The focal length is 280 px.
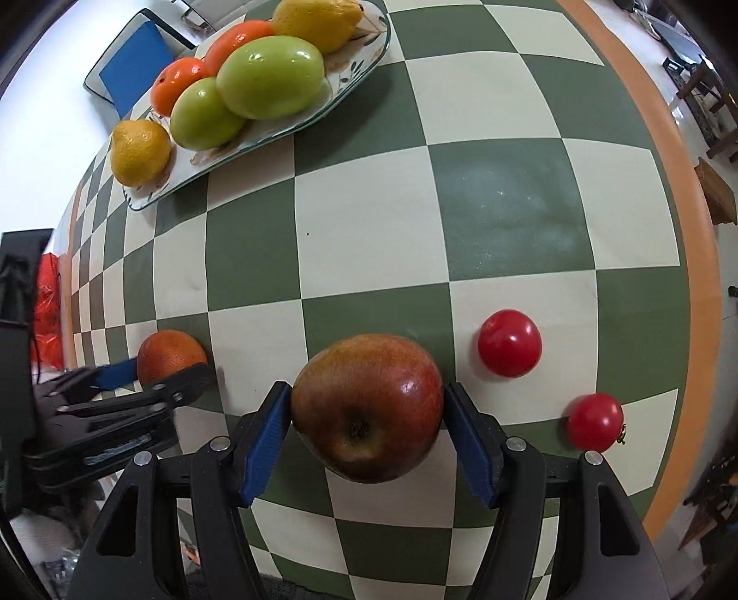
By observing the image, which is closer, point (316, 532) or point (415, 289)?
point (415, 289)

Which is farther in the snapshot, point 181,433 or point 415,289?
point 181,433

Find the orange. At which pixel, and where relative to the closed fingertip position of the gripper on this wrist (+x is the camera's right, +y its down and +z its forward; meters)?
(171,353), offset (-0.123, -0.012, 0.017)

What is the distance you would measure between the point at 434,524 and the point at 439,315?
131 mm

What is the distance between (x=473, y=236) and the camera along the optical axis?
0.126 metres

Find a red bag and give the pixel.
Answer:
(49, 305)

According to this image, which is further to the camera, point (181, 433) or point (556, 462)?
point (181, 433)

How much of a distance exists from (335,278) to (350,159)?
68 millimetres

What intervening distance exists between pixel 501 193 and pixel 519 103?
0.212 feet

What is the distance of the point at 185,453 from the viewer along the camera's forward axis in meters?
0.203

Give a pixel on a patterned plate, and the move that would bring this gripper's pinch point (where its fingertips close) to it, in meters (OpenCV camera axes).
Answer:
[294,126], offset (-0.039, -0.135, -0.006)

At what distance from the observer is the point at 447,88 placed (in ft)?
0.403

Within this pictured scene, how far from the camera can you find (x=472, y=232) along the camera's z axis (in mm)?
126

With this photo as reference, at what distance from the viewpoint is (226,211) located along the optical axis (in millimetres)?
170

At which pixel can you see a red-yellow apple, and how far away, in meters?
(367,406), 0.089 meters

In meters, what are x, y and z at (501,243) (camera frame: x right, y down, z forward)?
(0.064, -0.034, 0.123)

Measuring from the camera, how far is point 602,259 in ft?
0.347

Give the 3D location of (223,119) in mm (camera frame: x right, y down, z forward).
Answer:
(-86, -117, 126)

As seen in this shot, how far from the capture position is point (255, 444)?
7.3 cm

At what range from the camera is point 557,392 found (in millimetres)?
116

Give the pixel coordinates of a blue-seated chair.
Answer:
(134, 60)

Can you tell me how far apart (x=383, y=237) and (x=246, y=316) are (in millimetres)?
97
